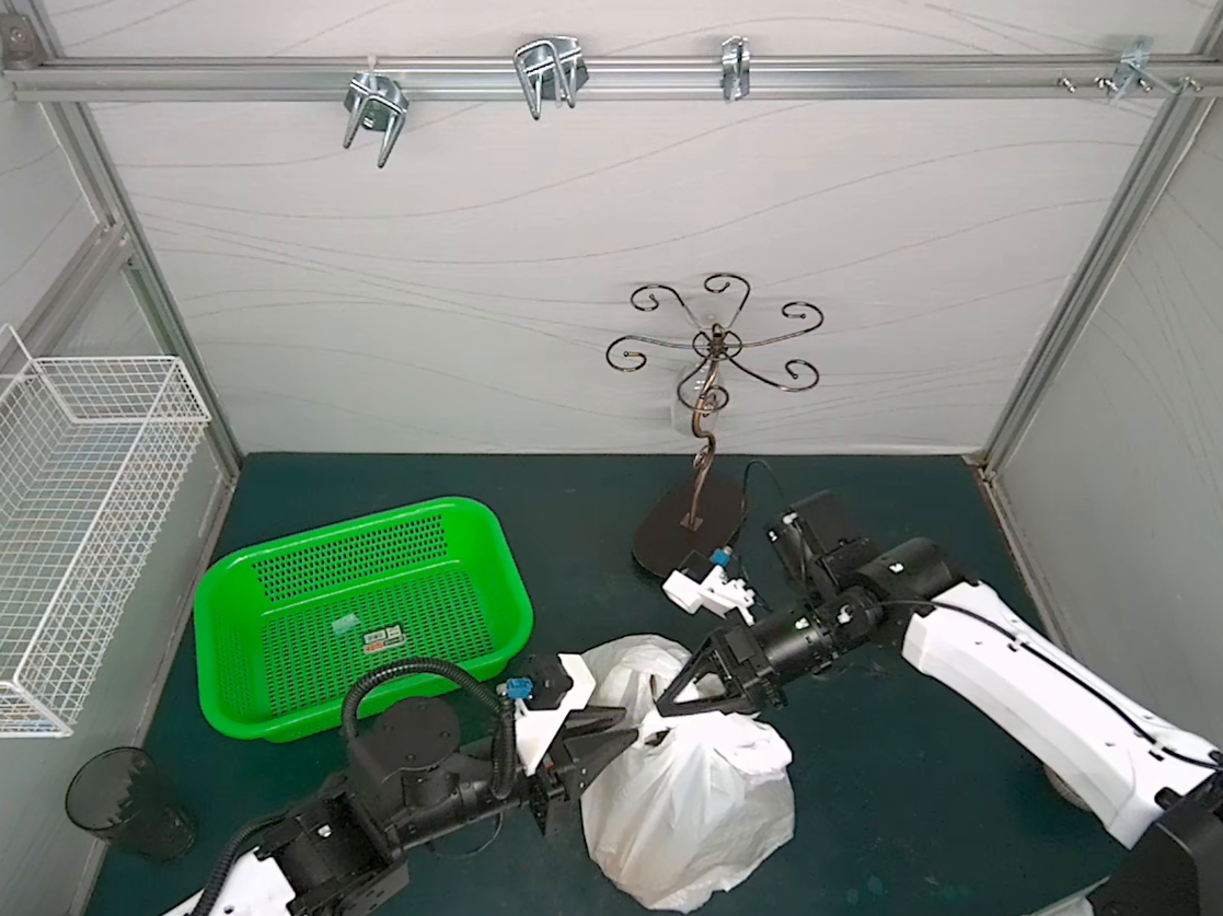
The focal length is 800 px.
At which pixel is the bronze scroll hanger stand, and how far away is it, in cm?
(693, 524), 113.1 cm
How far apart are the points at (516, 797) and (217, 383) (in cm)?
81.7
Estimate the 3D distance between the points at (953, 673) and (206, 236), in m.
0.950
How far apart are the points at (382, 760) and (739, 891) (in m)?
0.482
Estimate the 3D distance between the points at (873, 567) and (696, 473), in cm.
50.0
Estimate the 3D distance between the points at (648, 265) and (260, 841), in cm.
78.0
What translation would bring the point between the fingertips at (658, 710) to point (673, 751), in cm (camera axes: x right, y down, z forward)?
1.1, 3.0, -1.8
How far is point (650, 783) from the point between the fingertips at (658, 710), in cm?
6.2
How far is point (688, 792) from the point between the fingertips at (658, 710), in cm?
7.2
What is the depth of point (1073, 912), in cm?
54.3
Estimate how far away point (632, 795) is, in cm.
69.9
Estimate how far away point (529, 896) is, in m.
0.833
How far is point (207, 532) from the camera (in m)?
1.195
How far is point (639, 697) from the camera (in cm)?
72.2
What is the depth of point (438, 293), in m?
1.052
